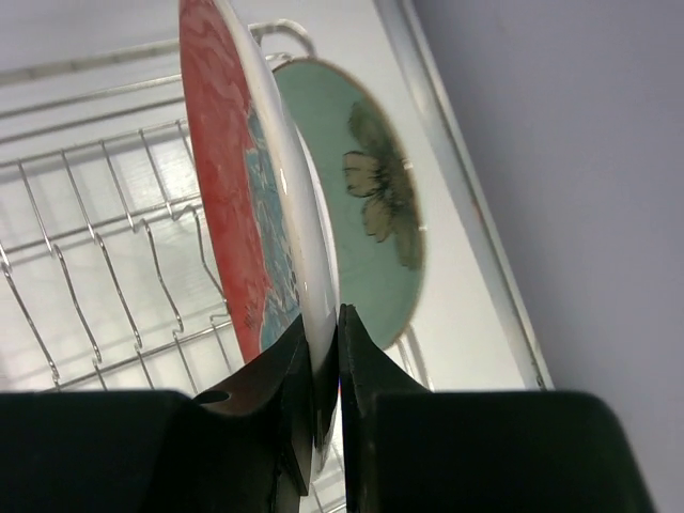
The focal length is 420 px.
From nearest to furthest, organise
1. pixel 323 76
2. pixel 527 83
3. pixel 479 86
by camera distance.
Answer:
pixel 323 76
pixel 527 83
pixel 479 86

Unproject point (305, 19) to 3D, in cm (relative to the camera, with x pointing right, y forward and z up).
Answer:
(-3.8, 40.4, 23.1)

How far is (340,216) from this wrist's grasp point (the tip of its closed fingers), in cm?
13.8

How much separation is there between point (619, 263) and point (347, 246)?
0.24m

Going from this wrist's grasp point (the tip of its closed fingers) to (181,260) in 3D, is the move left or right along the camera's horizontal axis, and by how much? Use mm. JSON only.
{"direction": "left", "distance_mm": 135}

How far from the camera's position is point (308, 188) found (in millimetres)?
115

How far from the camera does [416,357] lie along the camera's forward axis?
0.42 meters

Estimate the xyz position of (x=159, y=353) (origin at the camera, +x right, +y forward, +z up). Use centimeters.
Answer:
(-15.6, 35.5, -7.9)

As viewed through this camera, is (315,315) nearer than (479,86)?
Yes

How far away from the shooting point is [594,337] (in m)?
0.41

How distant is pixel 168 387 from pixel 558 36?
1.394ft

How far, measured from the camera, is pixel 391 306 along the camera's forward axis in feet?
0.83

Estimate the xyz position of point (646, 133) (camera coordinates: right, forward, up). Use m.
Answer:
(0.212, 0.294, 0.089)

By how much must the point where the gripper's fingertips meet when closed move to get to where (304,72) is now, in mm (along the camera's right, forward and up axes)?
(-18, 99, 130)

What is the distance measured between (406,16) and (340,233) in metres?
0.29

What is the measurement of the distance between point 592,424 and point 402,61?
463 millimetres

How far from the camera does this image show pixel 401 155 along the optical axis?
0.21 meters

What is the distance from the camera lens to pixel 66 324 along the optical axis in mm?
338

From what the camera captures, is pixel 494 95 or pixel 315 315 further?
pixel 494 95

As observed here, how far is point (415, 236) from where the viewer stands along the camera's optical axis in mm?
221

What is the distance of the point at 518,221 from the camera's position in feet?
1.46

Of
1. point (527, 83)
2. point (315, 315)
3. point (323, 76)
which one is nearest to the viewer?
point (315, 315)

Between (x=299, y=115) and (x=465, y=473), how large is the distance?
0.875 ft

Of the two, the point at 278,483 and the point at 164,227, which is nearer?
the point at 278,483

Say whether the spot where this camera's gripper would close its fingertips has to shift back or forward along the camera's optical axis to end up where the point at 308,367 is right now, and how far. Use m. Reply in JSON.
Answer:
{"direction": "back", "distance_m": 0.055}

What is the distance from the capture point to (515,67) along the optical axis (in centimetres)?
37.3

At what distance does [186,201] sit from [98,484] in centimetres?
36.2
